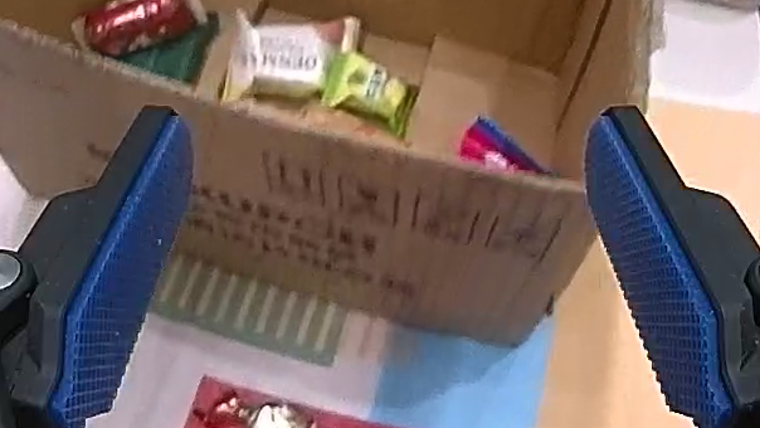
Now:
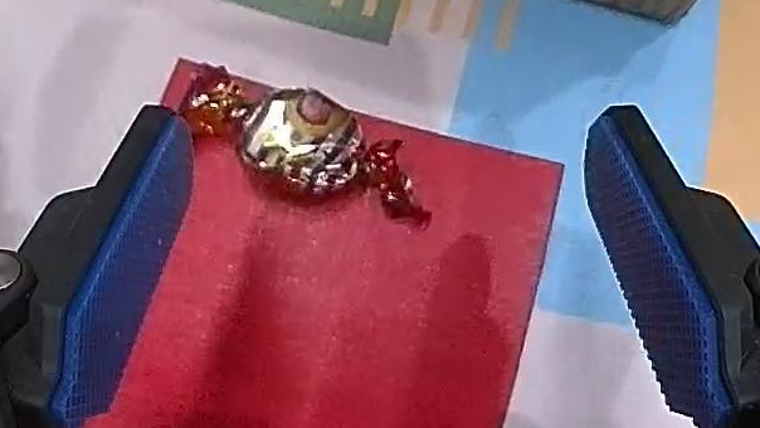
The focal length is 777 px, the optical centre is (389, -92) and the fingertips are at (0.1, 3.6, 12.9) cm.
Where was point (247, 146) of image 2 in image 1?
out of view
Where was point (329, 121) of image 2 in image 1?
[298, 418]
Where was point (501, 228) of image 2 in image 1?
out of view
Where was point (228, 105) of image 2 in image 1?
[237, 408]
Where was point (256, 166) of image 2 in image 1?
out of view
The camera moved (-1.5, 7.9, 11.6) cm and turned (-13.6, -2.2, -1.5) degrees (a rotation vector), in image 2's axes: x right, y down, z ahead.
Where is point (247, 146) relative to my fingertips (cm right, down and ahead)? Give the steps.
Match in image 1: out of view, so can't triangulate
Estimated depth ≈ 15.8 cm
Right of the camera ≈ -3.0 cm
Down from the camera ≈ 5.1 cm
From the fingertips = (right, down, depth) − fingertips = (-3.0, 5.1, 15.8) − (0.1, 3.6, 12.9) = (-3.1, 1.5, 2.9) cm
Between the fingers? no
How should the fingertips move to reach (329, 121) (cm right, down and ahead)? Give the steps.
Match in image 1: (298, 418)
Lens distortion: too large to triangulate
Estimated depth ≈ 16.1 cm
Right of the camera = (x − centre x) × depth ÷ focal length = (329 − 389) × 16.1 ÷ 777 = -1.2 cm
Down from the camera = (y − centre y) × depth ÷ focal length = (121 − (-92)) × 16.1 ÷ 777 = 4.4 cm
From the fingertips = (right, down, depth) − fingertips = (-1.2, 4.4, 16.1) − (0.1, 3.6, 12.9) = (-1.3, 0.8, 3.2) cm
Between the fingers? no
